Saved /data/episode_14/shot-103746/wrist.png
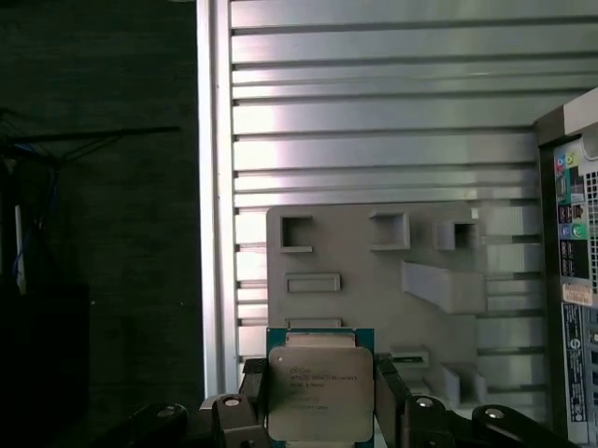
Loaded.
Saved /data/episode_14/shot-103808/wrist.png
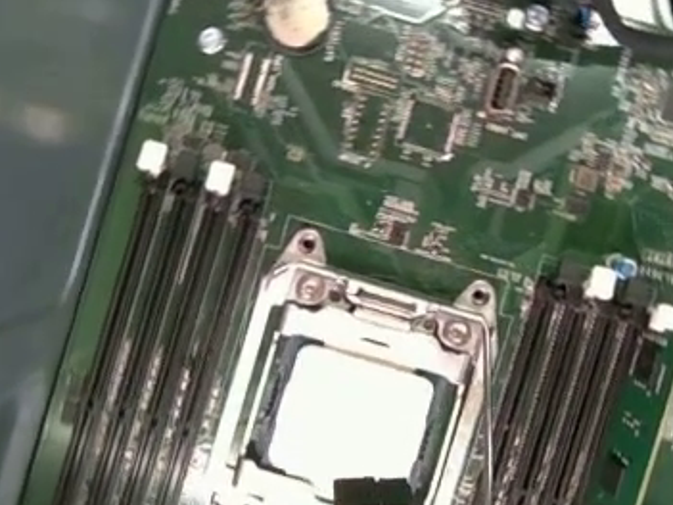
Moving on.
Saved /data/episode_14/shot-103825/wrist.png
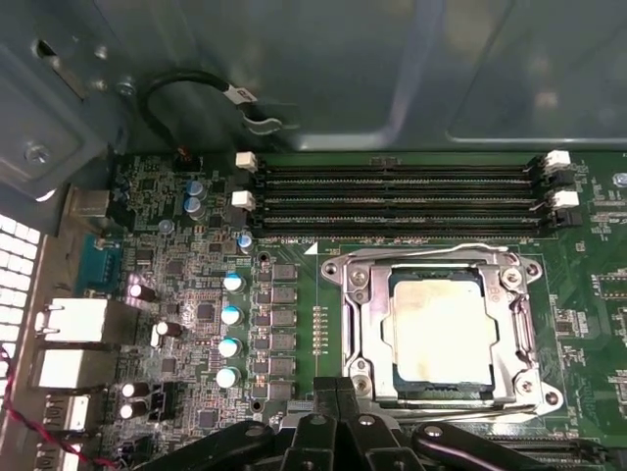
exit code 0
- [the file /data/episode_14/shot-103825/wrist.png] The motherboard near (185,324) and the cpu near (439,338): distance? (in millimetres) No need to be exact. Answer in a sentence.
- Measured point to point, the motherboard near (185,324) and the cpu near (439,338) are 113 millimeters apart.
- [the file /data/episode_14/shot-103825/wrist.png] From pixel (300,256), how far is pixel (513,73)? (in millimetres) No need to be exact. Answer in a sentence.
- The real-world distance between pixel (300,256) and pixel (513,73) is approximately 117 millimeters.
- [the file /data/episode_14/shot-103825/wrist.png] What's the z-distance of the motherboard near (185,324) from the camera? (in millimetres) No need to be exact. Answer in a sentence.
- Relative to the camera, the motherboard near (185,324) sits at a depth of 179 millimeters.
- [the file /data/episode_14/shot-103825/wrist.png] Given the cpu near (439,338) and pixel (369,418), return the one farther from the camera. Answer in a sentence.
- Comparing how far the cpu near (439,338) and pixel (369,418) are from the camera, the farther is the cpu near (439,338).
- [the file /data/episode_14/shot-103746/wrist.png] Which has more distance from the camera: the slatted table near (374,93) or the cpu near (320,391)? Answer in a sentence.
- Seen from the camera, of the cpu near (320,391) and the slatted table near (374,93) the further one is the slatted table.
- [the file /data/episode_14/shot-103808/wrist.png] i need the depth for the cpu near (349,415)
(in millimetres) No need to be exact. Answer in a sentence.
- The distance from the camera to the cpu near (349,415) is 231 millimeters.
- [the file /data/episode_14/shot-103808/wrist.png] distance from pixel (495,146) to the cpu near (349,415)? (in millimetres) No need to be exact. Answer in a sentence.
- A string stretched from pixel (495,146) to the cpu near (349,415) would measure 93 millimeters.
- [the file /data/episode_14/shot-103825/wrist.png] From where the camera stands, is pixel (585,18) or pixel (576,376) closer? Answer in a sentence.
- Between pixel (585,18) and pixel (576,376), the one more in the foreground is pixel (585,18).
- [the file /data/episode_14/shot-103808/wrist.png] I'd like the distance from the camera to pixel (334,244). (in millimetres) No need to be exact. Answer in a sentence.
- The depth at pixel (334,244) is 236 millimeters.
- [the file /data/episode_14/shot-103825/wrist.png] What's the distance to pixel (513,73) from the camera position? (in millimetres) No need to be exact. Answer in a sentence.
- From the lens, pixel (513,73) is about 149 millimeters away.
